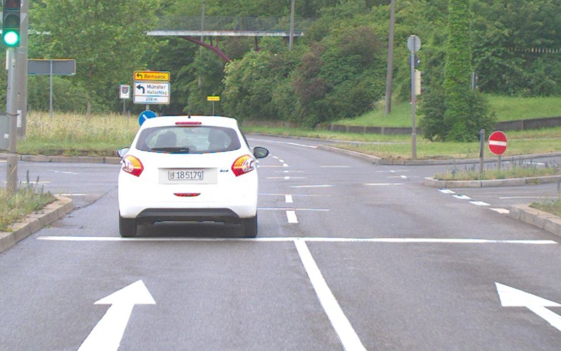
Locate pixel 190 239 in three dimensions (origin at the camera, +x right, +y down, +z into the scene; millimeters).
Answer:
(-1067, 754, 21438)

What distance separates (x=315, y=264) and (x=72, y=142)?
31.9m

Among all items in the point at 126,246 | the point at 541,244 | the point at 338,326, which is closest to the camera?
the point at 338,326

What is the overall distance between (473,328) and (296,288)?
285 centimetres

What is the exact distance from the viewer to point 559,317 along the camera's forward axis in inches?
543

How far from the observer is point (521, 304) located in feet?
47.9

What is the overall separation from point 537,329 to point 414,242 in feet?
26.8

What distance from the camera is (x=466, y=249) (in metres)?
20.3

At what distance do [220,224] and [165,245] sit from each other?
1.06 m

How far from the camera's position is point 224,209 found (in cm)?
2051

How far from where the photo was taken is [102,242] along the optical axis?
68.3 ft

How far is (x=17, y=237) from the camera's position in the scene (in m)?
19.6

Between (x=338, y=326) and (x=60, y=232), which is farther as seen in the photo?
(x=60, y=232)

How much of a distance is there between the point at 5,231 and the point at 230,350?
8.48 metres

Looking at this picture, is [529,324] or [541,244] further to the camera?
[541,244]

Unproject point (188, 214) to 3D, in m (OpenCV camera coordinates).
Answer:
(-1.04, 0.44, 20.58)

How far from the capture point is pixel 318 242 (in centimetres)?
2099

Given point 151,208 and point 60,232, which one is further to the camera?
point 60,232

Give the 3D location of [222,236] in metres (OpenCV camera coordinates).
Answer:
(-0.70, 0.73, 21.69)

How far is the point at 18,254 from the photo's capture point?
18.9m

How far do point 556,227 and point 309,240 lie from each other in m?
4.24

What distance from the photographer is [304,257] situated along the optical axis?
18926mm

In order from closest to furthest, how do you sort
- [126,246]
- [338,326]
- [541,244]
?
[338,326], [126,246], [541,244]
